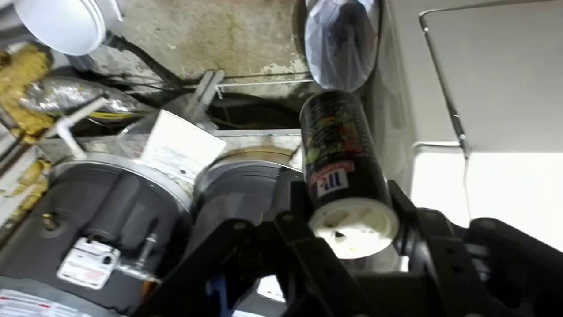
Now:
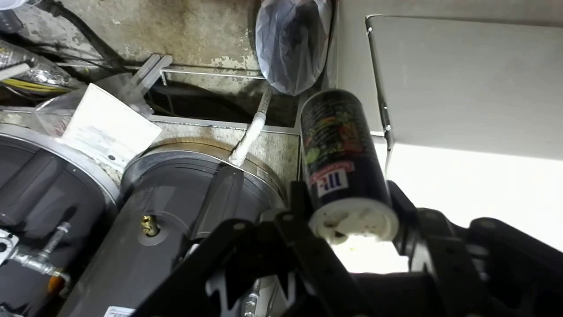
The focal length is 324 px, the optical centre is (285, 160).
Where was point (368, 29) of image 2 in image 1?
[424, 29]
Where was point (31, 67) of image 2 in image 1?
[106, 99]
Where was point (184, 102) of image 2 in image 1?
[239, 112]
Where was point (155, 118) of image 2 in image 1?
[220, 133]
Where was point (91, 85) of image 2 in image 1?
[162, 111]
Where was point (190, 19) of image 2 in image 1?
[238, 34]
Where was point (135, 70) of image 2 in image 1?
[193, 89]
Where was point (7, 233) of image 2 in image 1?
[110, 248]
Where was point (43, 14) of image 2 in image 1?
[110, 50]
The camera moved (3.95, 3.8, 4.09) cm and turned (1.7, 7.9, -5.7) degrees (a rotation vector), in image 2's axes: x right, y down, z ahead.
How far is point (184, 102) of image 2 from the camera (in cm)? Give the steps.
Same point in image 1: (239, 112)
Lens distortion: small
With the camera's turn undone = (239, 112) rotated by (-1.7, -7.9, 5.7) degrees = (197, 114)
Parallax in x = 197 - 184 = 13 px
Pixels from centre = 197 - 285 = -88 px
Depth = (focal length · move right - pixels from centre · move ahead) / parallax = (324 · 3.95 - (-88) · 4.09) / 13 = (1279.8 - (-359.92)) / 13 = 1639.72 / 13 = 126.1 cm
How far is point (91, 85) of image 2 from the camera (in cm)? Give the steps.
Same point in image 1: (162, 111)
Lens distortion: small
With the camera's turn undone = (162, 111) rotated by (-1.7, -7.9, 5.7) degrees = (114, 103)
Parallax in x = 114 - 91 = 23 px
Pixels from centre = 114 - 285 = -171 px
Depth = (focal length · move right - pixels from centre · move ahead) / parallax = (324 · 3.95 - (-171) · 4.09) / 23 = (1279.8 - (-699.39)) / 23 = 1979.19 / 23 = 86.1 cm
